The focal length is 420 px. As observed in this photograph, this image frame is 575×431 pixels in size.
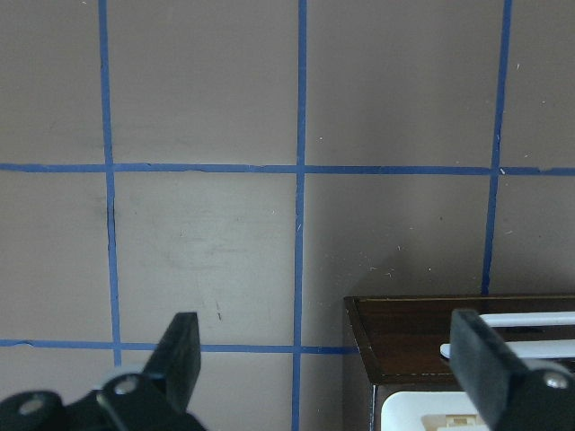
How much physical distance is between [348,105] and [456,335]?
1.339ft

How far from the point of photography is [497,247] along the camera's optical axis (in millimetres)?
527

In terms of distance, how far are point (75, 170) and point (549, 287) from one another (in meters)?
0.616

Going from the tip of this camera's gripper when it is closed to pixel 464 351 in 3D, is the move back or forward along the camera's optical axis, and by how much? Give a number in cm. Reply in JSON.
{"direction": "back", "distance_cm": 2.9}

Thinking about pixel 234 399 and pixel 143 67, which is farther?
pixel 234 399

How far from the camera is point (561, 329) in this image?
41.2 cm

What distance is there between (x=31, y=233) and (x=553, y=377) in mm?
591

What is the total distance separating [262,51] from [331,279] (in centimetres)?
29.2

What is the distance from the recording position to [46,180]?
1.723ft

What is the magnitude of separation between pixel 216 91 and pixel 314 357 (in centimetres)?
36.1

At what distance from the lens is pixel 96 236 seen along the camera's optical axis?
0.534m

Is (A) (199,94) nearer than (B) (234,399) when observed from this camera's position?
Yes

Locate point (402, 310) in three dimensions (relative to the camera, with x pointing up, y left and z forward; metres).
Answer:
(-0.112, -0.126, 0.491)

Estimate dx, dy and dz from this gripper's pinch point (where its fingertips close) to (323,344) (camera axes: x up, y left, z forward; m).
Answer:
(-0.131, -0.026, 0.388)

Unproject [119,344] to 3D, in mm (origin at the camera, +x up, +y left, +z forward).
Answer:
(-172, 232, 552)

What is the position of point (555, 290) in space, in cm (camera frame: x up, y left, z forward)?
(-9.7, -33.2, 53.3)

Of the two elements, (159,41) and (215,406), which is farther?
(215,406)

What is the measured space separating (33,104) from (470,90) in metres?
0.531

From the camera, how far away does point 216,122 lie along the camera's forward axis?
1.681 ft

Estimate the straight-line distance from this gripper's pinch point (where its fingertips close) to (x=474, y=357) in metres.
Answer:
0.055

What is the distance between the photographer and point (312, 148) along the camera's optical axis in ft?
1.689

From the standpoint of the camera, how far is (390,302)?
0.516 metres

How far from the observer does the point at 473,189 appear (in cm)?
51.8

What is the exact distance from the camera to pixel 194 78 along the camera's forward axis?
1.661 ft

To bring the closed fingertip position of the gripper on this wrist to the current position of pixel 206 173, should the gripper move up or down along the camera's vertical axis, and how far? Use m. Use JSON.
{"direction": "up", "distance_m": 0.089}
